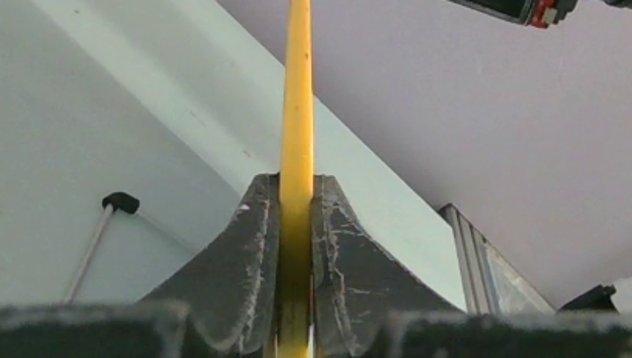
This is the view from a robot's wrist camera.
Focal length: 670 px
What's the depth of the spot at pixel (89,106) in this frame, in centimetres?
Estimated at 47.0 centimetres.
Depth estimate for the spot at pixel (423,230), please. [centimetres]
83.7 centimetres from the camera.
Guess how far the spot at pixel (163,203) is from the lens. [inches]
I'd say 18.4 inches.
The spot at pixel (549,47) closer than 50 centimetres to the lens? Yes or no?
no
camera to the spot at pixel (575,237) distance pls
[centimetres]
Estimated at 98.3 centimetres.
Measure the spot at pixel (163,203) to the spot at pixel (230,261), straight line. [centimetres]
approx 38.5 centimetres
